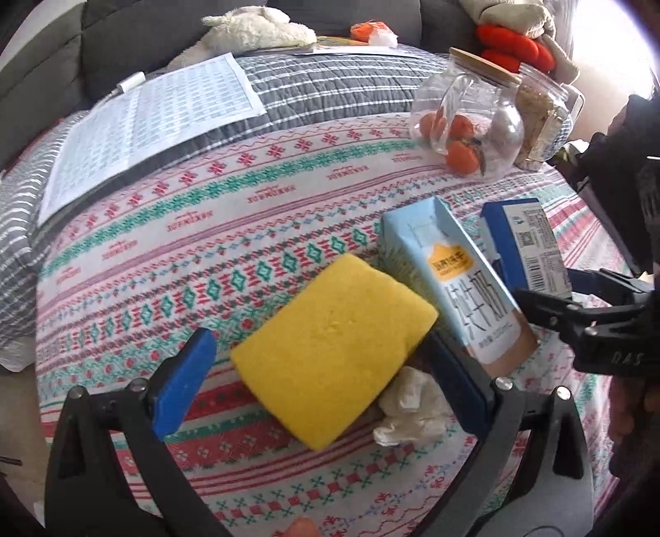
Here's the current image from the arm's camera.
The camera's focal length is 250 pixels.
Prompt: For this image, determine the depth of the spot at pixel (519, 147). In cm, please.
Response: 19.9 centimeters

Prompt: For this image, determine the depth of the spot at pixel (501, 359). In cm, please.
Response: 9.7 centimeters

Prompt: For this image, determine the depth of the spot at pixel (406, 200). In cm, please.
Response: 20.1 centimeters

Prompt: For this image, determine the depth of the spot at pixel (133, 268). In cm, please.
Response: 15.7 centimeters

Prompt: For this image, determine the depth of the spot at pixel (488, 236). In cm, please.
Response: 16.5 centimeters

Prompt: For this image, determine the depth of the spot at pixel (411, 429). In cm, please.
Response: 9.6 centimeters

